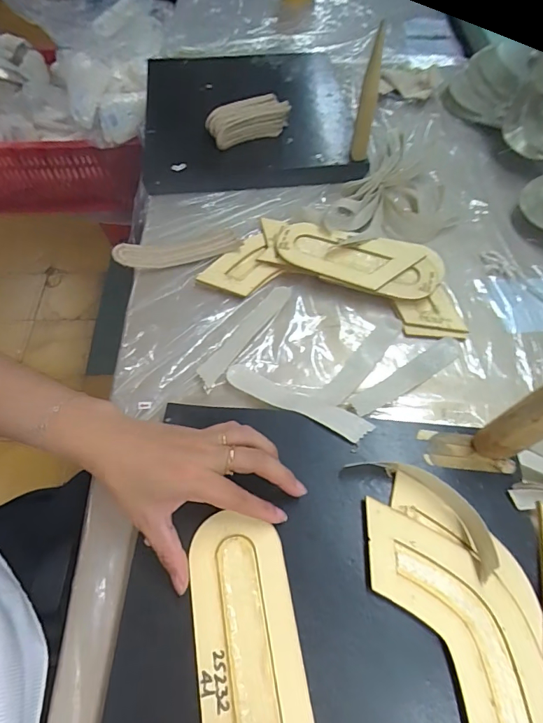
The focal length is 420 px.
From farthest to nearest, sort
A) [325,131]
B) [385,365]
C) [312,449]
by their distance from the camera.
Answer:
1. [325,131]
2. [385,365]
3. [312,449]

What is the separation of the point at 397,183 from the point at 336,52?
0.356m

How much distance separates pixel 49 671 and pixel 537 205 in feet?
2.175

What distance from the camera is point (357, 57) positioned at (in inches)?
29.64

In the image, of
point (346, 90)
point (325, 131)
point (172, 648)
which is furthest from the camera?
point (346, 90)

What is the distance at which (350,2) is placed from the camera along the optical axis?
84.5 centimetres

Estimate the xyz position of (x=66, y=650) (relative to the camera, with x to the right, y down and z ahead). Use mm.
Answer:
(-152, 214, 311)

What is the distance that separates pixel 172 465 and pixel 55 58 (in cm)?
109.6

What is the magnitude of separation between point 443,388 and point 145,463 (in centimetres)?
28.5

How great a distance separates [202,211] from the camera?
530mm

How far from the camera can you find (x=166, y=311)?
0.460 m

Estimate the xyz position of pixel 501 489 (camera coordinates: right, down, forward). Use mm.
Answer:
(188, 105, 343)

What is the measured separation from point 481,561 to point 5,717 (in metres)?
0.330

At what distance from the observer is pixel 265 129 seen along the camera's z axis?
0.574 metres

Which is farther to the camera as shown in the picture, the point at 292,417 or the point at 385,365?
the point at 385,365

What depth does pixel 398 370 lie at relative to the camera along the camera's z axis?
16.55 inches

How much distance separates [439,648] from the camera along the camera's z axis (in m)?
0.285

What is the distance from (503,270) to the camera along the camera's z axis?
48.5 cm

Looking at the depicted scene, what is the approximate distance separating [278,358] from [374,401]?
0.104m

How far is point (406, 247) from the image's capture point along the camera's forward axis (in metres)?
0.480

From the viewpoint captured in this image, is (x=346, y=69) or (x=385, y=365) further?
(x=346, y=69)

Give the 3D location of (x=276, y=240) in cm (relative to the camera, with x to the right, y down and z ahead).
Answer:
(0.6, -14.0, 48.6)

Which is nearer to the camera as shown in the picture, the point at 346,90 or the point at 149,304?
the point at 149,304
